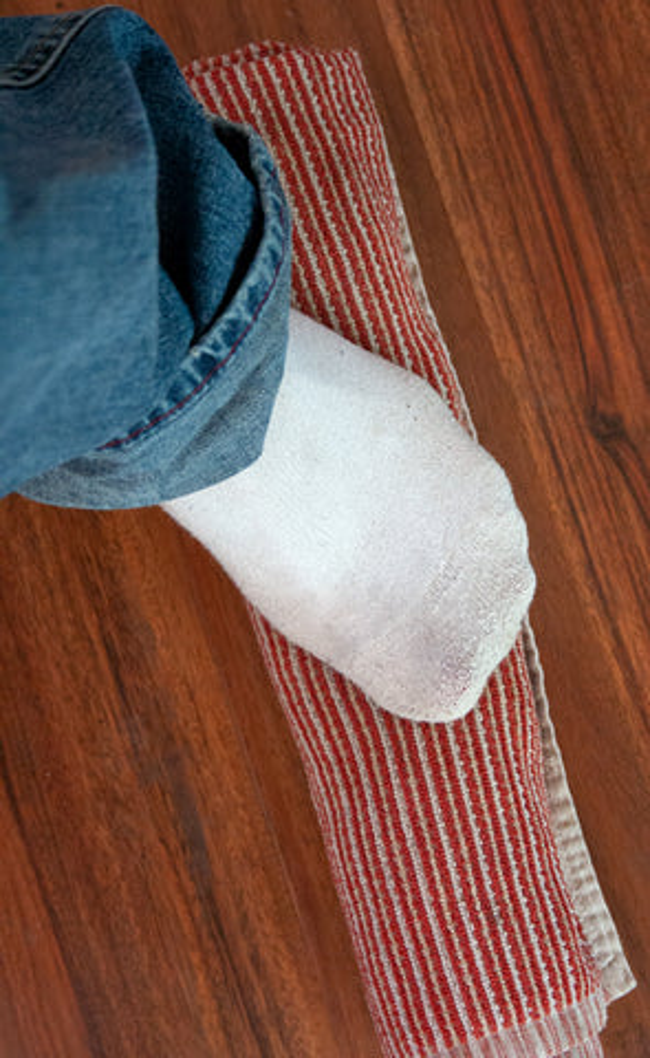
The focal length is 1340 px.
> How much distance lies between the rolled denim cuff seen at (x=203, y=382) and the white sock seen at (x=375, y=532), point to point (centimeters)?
16.5 cm
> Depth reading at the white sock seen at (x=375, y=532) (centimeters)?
57.8 cm
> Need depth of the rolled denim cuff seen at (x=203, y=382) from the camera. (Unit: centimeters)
43.2 cm
